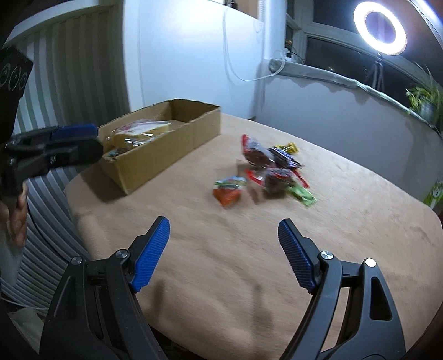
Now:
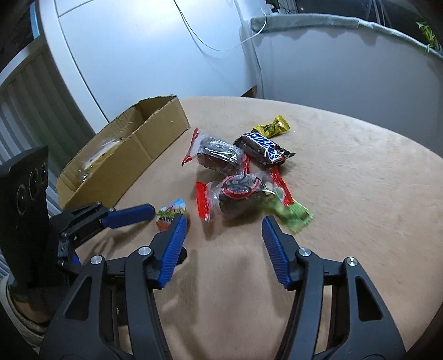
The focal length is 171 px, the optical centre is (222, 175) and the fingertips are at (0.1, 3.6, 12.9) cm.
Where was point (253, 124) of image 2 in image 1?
[273, 143]
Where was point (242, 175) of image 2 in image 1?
[278, 169]
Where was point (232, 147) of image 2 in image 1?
[269, 152]
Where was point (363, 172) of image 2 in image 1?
[343, 184]
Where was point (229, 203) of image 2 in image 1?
[274, 182]
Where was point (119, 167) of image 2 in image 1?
[171, 145]
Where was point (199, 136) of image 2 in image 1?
[250, 139]
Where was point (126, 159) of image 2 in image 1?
[178, 141]
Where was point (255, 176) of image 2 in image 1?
[287, 170]
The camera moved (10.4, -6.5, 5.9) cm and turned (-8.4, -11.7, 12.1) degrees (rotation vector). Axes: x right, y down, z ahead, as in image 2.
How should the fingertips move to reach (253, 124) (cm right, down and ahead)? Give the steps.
Match in image 1: (273, 143)
Lens distortion: small
With the camera's turn undone = (273, 143) rotated by (8.4, 11.7, -12.1) degrees = (305, 97)
Disparity in x = 305 − 253 = 52 px
Pixels from centre = 305 − 222 = 83 px
Depth = (focal length × move right − pixels from centre × move ahead) ÷ disparity = (171 × 10.4 − 83 × 5.9) ÷ 52 = (1778.4 − 489.7) ÷ 52 = 1288.7 ÷ 52 = 24.8 cm
Right of the camera ≈ 4.8 cm
Down from the camera ≈ -7.8 cm
Offset = (right, down, depth) − fingertips = (4.8, -7.8, 24.8) − (0.1, 3.6, 12.9) = (4.7, -11.4, 11.9) cm
Would closing now pinch that exact spot? no
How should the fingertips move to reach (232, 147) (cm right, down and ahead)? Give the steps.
Match in image 1: (269, 152)
Lens distortion: small
With the camera's turn undone = (269, 152) rotated by (8.4, 11.7, -12.1) degrees = (302, 108)
Disparity in x = 302 − 232 = 70 px
Pixels from centre = 302 − 222 = 80 px
Depth = (focal length × move right − pixels from centre × move ahead) ÷ disparity = (171 × 10.4 − 80 × 5.9) ÷ 70 = (1778.4 − 472) ÷ 70 = 1306.4 ÷ 70 = 18.7 cm
Right of the camera = (x − centre x) × depth ÷ focal length = (232 − 222) × 18.7 ÷ 171 = 1.1 cm
Down from the camera = (y − centre y) × depth ÷ focal length = (147 − 175) × 18.7 ÷ 171 = -3.1 cm
Offset = (right, down, depth) − fingertips = (1.1, -3.1, 18.7) − (0.1, 3.6, 12.9) = (1.0, -6.7, 5.8) cm
Would closing now pinch that exact spot? no
